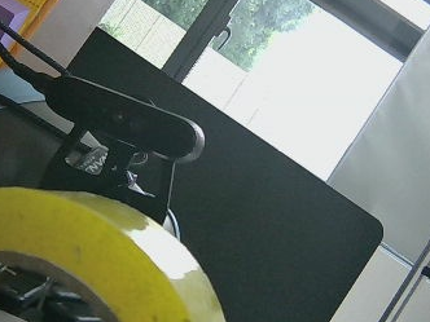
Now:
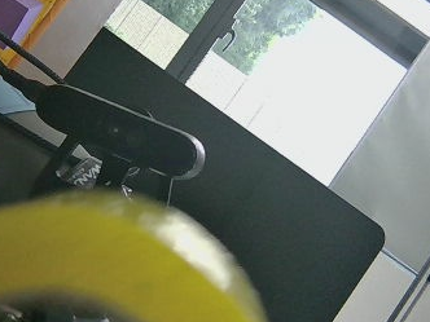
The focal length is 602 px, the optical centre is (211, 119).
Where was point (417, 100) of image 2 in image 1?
[413, 93]
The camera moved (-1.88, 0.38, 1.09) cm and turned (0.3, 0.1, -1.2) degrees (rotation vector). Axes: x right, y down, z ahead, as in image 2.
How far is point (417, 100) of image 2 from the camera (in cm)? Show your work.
Same point in image 1: (413, 93)
Lens distortion: small
Corrected for the turn = (413, 93) rotated by (-0.3, -0.1, 1.2) degrees = (412, 100)
Shift in x = 412 − 417 = -5 px, too small to triangulate
Depth by eye ≈ 256.3 cm
